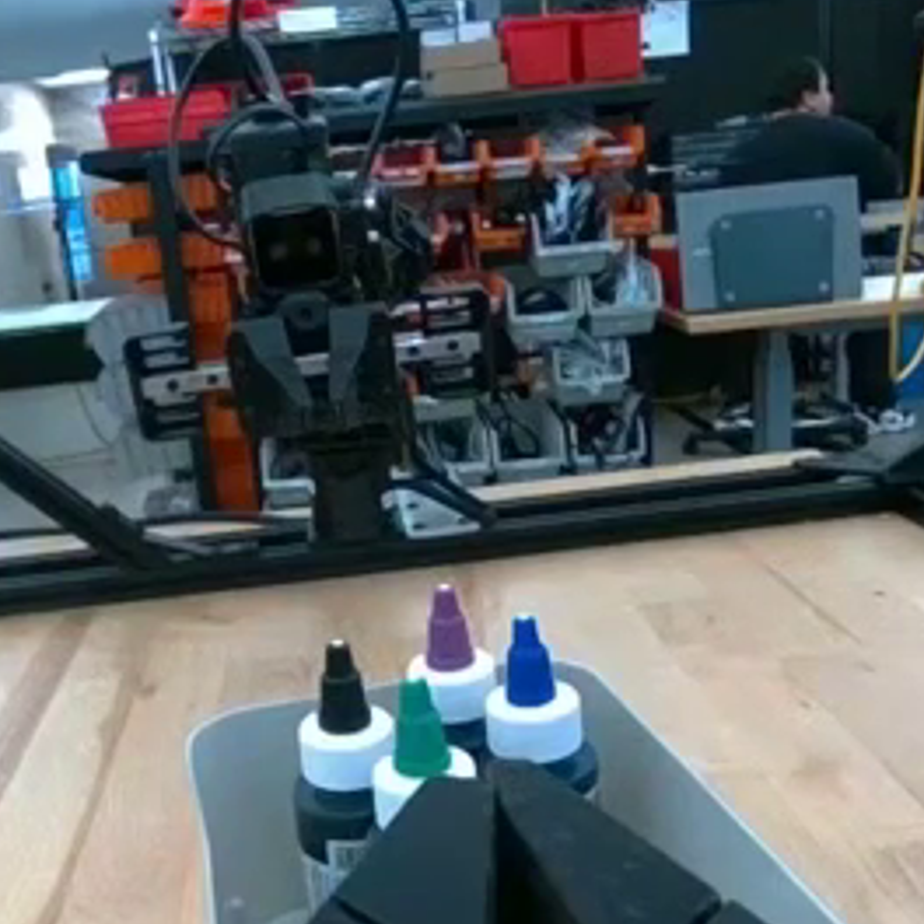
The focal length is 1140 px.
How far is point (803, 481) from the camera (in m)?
0.779
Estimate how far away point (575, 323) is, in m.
2.182
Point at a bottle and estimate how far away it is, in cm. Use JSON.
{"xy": [537, 705], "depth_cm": 32.3}
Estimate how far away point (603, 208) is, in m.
2.188
